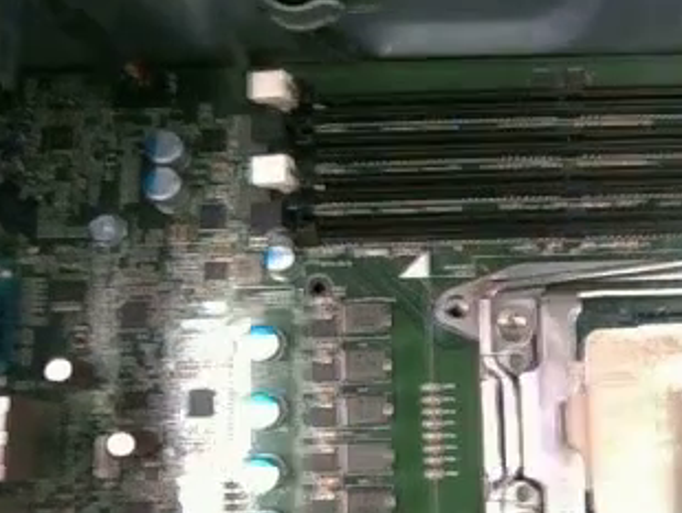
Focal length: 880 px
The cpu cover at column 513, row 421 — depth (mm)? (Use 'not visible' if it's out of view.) 192
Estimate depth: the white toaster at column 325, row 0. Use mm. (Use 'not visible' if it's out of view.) not visible
